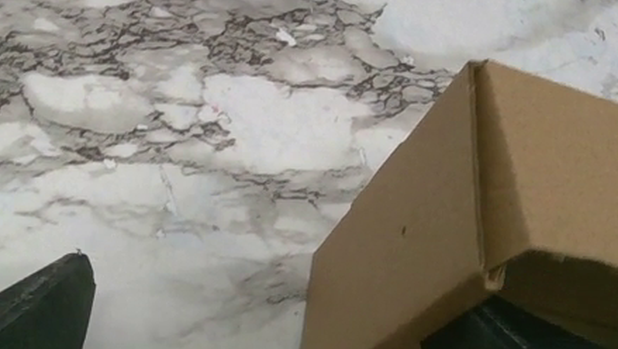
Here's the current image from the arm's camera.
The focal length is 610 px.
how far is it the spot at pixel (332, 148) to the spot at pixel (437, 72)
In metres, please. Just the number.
0.071
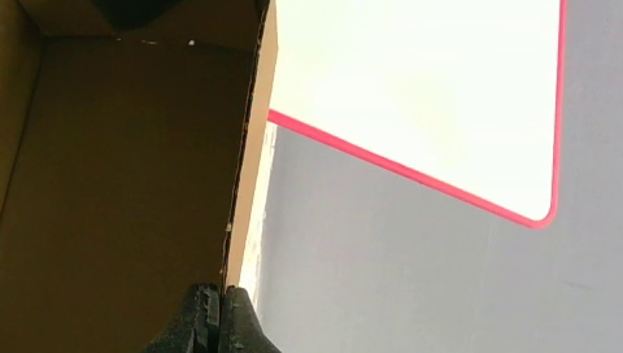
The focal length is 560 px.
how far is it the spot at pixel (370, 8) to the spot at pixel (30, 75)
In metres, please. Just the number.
0.243
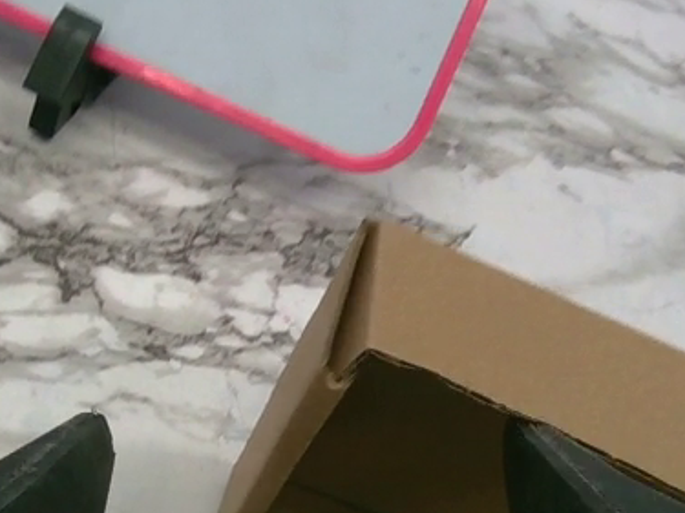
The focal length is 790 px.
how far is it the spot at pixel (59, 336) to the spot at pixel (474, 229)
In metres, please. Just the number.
0.174
